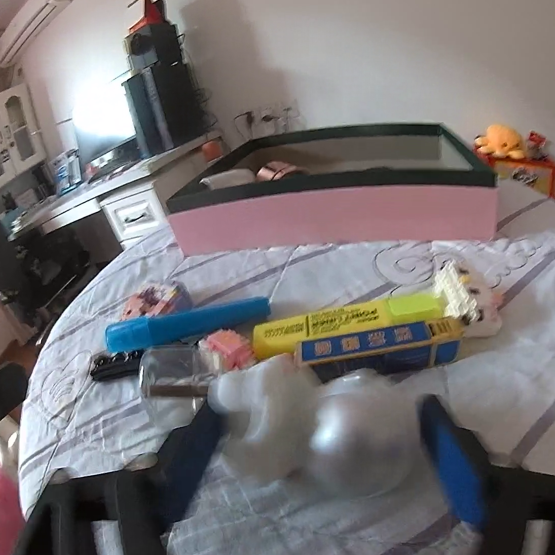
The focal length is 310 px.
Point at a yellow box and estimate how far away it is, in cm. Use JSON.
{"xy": [279, 336], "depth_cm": 16.2}
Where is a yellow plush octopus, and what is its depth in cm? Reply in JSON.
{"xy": [502, 142], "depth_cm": 84.0}
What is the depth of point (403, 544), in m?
0.086
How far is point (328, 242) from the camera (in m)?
0.245
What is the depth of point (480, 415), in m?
0.117
